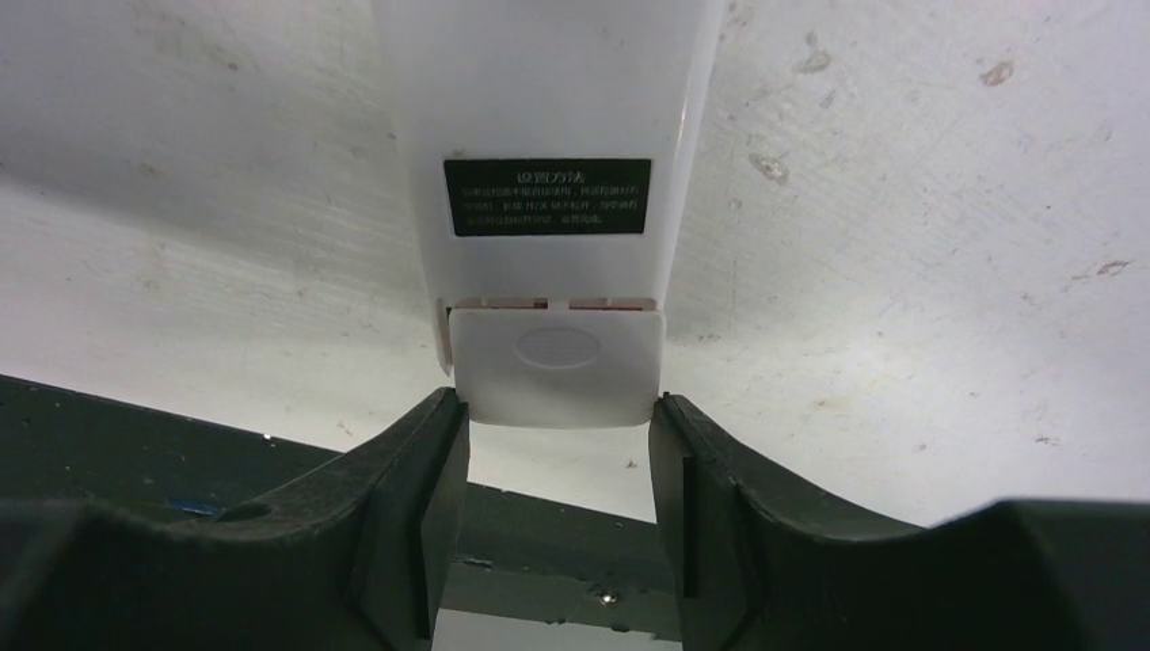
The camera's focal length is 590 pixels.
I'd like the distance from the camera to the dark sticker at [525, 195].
Estimated at 10.8 cm.
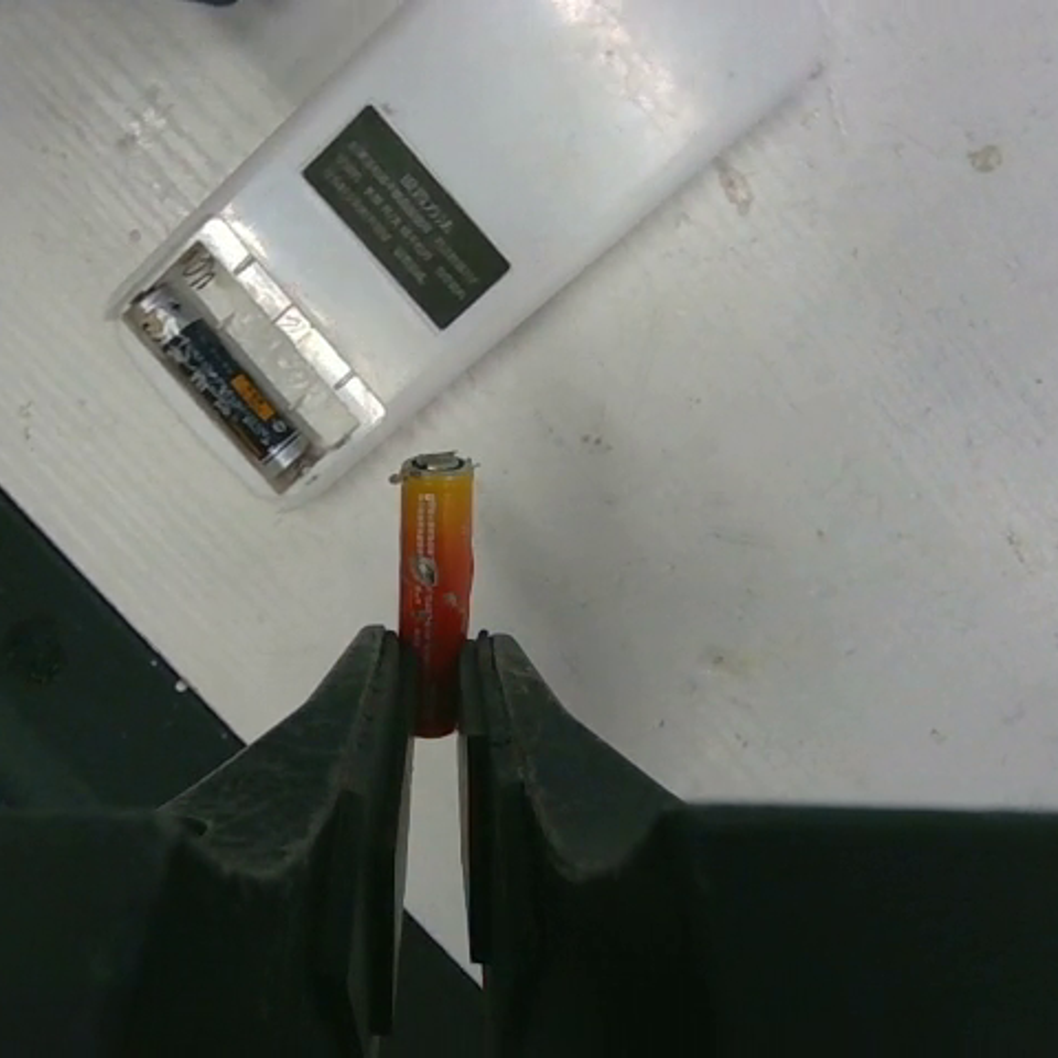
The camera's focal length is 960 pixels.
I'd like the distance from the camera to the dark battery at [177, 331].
Estimated at 17.9 cm.
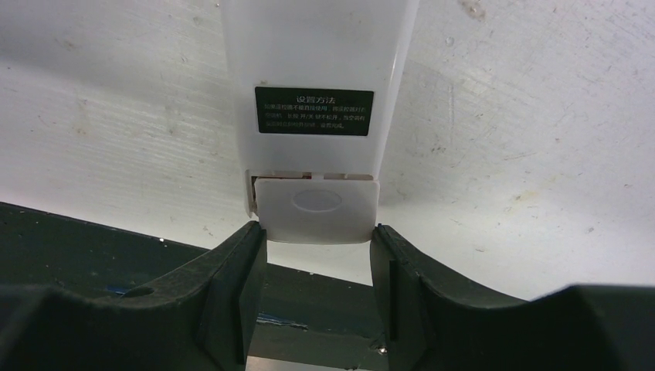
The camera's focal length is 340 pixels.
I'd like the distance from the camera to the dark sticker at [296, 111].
Estimated at 11.0 cm.
